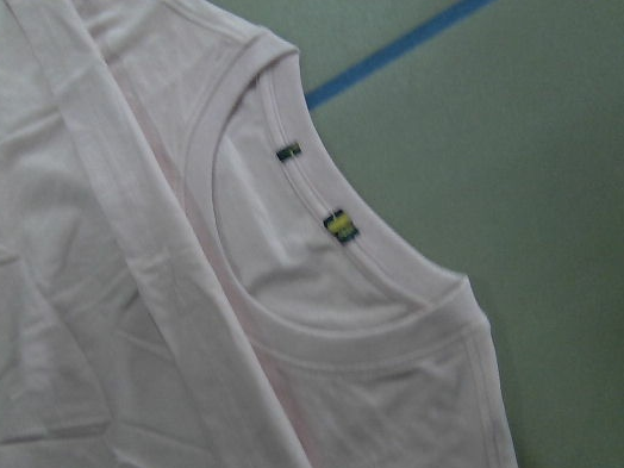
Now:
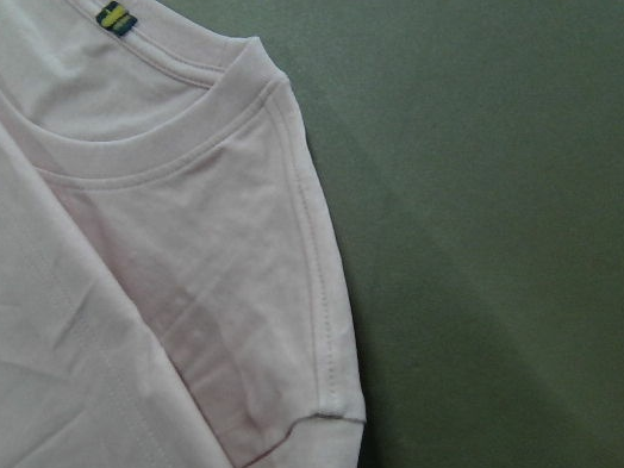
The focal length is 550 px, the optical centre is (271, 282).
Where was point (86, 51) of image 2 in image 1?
[309, 247]
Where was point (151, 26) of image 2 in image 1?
[371, 241]
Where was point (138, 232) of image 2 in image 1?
[328, 418]
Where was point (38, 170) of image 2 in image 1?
[248, 339]
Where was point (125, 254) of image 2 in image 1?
[313, 434]
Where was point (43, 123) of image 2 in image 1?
[257, 296]
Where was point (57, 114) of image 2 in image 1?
[273, 294]
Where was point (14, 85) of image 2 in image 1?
[240, 258]
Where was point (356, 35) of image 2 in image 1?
[554, 296]
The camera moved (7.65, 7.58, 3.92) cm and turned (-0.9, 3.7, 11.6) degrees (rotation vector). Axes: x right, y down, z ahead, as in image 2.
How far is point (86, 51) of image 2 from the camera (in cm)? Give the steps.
Same point in image 1: (309, 247)
Lens distortion: small
With the camera's turn undone = (309, 247) rotated by (0.9, -3.7, -11.6) degrees = (265, 235)
Shift in y = 235 - 51 = 184 px
Pixels from centre = 235 - 282 = -47 px
Depth = (focal length * move down - pixels from centre * move ahead) / shift = (550 * 7.58 - (-47) * 3.92) / 184 = (4169 - (-184.24)) / 184 = 4353.24 / 184 = 23.7 cm
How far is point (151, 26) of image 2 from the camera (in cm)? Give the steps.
Same point in image 1: (371, 241)
Lens distortion: small
With the camera's turn undone = (371, 241) rotated by (0.9, -3.7, -11.6) degrees = (324, 217)
Shift in y = 217 - 26 = 191 px
Pixels from centre = 217 - 282 = -65 px
Depth = (focal length * move down - pixels from centre * move ahead) / shift = (550 * 7.58 - (-65) * 3.92) / 191 = (4169 - (-254.8)) / 191 = 4423.8 / 191 = 23.2 cm
